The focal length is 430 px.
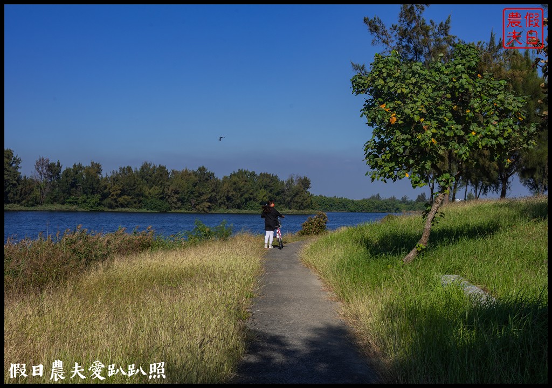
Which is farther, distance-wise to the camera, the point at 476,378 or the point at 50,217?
the point at 50,217

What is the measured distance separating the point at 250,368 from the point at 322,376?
845 mm

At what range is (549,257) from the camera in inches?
163

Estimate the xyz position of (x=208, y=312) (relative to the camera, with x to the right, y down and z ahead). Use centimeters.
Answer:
(-98, 172, 629)

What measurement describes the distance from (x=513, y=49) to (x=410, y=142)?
20765mm

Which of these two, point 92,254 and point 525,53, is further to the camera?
point 525,53

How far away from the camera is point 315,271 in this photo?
12227mm

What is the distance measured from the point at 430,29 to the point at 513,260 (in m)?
21.6

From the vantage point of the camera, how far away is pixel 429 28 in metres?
26.8

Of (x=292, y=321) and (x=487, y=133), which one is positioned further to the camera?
(x=487, y=133)

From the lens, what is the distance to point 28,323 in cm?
596

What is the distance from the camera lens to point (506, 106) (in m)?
8.98

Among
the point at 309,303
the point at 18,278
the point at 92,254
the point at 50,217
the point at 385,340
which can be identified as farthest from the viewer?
the point at 50,217

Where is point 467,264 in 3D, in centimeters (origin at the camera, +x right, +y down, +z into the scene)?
(407, 150, 919)

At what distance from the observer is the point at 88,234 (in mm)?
13734

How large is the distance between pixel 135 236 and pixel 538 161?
26.5 meters

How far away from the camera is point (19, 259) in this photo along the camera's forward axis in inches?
403

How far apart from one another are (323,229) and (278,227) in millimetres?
11389

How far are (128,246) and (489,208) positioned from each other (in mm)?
14473

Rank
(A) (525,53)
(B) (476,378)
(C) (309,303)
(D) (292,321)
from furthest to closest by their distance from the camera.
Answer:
(A) (525,53), (C) (309,303), (D) (292,321), (B) (476,378)

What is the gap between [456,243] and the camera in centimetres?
1122

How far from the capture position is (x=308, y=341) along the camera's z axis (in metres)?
5.96

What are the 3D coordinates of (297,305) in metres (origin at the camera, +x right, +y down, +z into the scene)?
(0.39, 2.07, 7.99)
